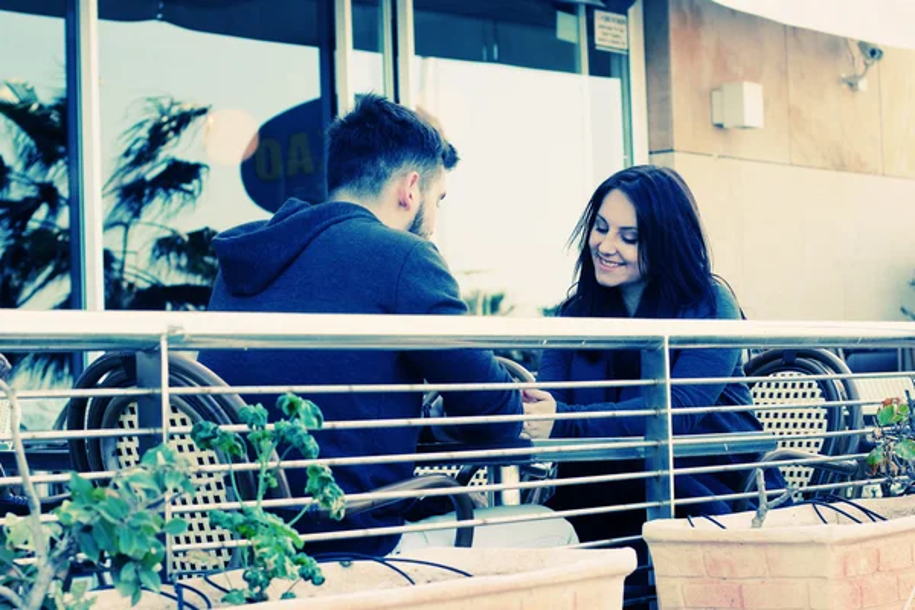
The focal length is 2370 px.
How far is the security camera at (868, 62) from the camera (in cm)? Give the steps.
Edges: (873, 43), (853, 90)
True span ≈ 30.0 cm
Span in pixels = √((873 − 853)² + (90 − 43)²) = 51 px
Depth = focal length × true span ÷ span in pixels = 2370 × 30.0 ÷ 51 = 1394.1 cm
